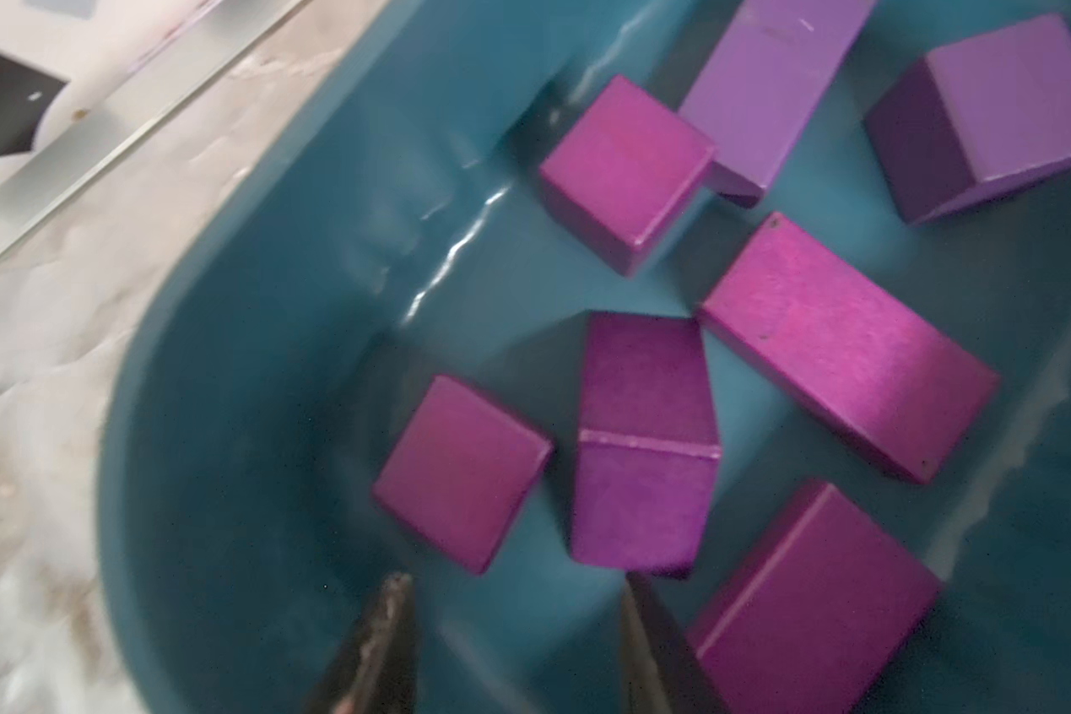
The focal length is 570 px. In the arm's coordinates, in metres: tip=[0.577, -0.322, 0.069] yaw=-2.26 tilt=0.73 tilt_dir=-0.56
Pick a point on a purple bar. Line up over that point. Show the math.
Purple bar: pixel (825, 597)
Where the gripper would land: (544, 543)
Error right in the image ≈ 0.063 m
Error up in the image ≈ -0.009 m
Image right, in the arm's axes = (cos(yaw), sin(yaw)) = (cos(-2.26), sin(-2.26)) = (-0.636, -0.772)
Image up, in the arm's axes = (-sin(yaw), cos(yaw)) = (0.772, -0.636)
Move = error right * image right + error up * image up = 0.063 * (-0.636, -0.772) + (-0.009) * (0.772, -0.636) = (-0.047, -0.043) m
Goal = tip + move = (0.577, -0.322) + (-0.047, -0.043) = (0.530, -0.365) m
Length of the move = sqrt((-0.047)^2 + (-0.043)^2) = 0.064 m
Lined up before moving (within 0.02 m)? 0.064 >= 0.02, so no
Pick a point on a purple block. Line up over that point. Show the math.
Purple block: pixel (994, 116)
Where the gripper would land: (544, 543)
Error right in the image ≈ 0.105 m
Error up in the image ≈ 0.089 m
Image right, in the arm's axes = (cos(yaw), sin(yaw)) = (cos(-2.26), sin(-2.26)) = (-0.636, -0.772)
Image up, in the arm's axes = (-sin(yaw), cos(yaw)) = (0.772, -0.636)
Move = error right * image right + error up * image up = 0.105 * (-0.636, -0.772) + 0.089 * (0.772, -0.636) = (0.002, -0.138) m
Goal = tip + move = (0.577, -0.322) + (0.002, -0.138) = (0.579, -0.460) m
Length of the move = sqrt(0.002^2 + (-0.138)^2) = 0.138 m
Lined up before moving (within 0.02 m)? 0.138 >= 0.02, so no
